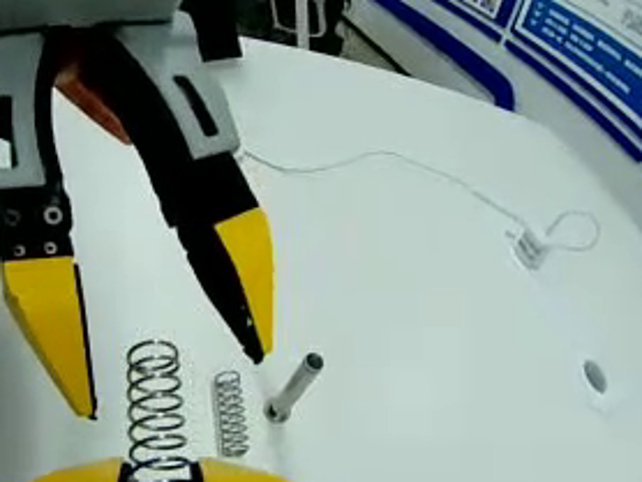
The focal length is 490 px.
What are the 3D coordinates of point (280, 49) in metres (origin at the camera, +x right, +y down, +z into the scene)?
(-0.057, -0.334, 0.811)

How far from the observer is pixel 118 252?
13.04 inches

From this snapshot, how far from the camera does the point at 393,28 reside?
12.561 feet

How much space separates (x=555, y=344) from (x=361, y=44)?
4080 mm

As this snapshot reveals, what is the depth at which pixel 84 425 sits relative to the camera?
228 millimetres

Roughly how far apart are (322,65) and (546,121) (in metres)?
2.134

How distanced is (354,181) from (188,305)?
0.276 m

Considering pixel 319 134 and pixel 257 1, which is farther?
pixel 257 1

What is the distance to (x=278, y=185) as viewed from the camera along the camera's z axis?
18.65 inches

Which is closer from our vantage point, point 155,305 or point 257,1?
point 155,305

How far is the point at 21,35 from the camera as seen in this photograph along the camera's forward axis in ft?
0.419

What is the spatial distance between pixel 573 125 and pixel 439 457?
2.494 metres

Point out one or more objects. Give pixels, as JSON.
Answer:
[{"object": "spring", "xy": [153, 390]}]

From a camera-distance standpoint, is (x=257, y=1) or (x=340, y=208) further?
(x=257, y=1)

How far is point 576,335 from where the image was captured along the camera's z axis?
19.62 inches

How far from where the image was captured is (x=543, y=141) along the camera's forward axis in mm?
1051

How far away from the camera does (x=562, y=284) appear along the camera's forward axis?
0.569 metres

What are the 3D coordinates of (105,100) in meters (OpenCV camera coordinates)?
(-0.079, -0.054, 0.164)
